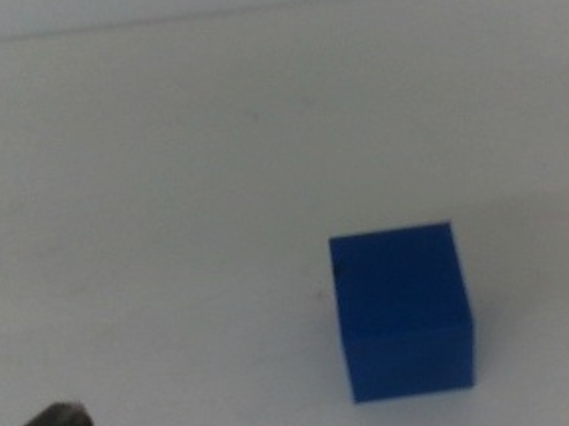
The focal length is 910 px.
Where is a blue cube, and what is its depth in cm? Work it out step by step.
Pixel: (401, 310)
Endpoints: (392, 229), (416, 394)
Apparent size = sqrt((416 - 392)**2 + (394 - 229)**2) = 167 px
Physical size ~ 6.8 cm
Distance from the camera = focal length * physical size / apparent size = 910 * 6.8 / 167 = 37.1 cm
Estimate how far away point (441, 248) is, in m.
0.357
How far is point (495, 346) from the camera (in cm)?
38.5
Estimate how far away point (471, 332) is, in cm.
33.7
